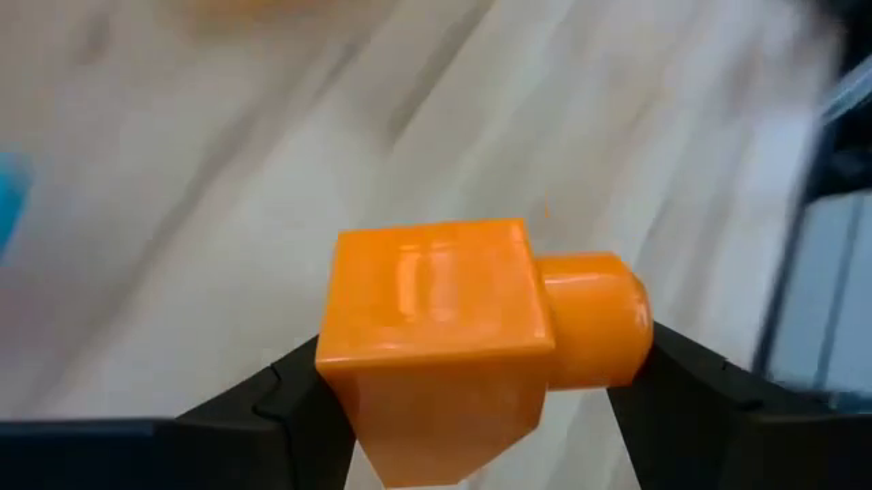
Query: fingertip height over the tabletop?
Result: 4.6 inches.
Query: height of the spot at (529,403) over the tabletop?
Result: 5.7 inches.
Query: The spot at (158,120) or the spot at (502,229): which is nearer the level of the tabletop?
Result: The spot at (158,120).
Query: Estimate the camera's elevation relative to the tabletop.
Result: 8.5 inches.
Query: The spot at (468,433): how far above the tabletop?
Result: 5.2 inches.
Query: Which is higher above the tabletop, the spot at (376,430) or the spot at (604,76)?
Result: The spot at (376,430).
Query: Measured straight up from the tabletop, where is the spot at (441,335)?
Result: 5.8 inches.
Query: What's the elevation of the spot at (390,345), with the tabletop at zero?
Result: 5.7 inches.
